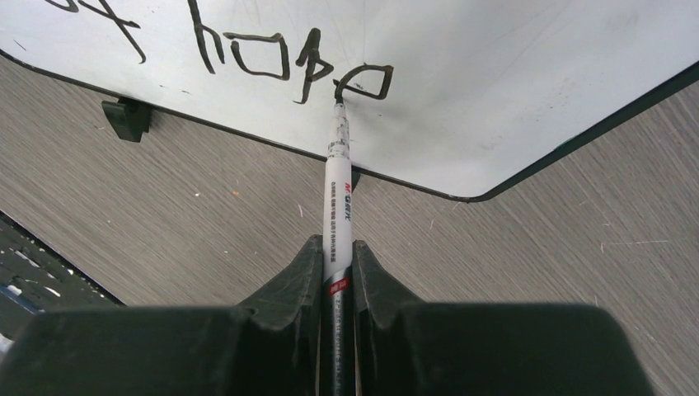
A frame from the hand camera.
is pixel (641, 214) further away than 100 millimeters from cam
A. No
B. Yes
B
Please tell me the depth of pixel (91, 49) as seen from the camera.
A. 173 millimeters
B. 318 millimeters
A
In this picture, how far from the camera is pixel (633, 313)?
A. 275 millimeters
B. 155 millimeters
A
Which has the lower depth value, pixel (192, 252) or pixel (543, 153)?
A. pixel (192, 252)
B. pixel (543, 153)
B
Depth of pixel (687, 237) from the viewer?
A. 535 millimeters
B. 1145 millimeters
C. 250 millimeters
C
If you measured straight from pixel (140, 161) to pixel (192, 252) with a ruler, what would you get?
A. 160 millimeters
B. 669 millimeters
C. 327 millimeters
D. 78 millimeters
D
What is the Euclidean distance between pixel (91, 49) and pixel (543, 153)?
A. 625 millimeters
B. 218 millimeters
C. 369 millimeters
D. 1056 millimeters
B
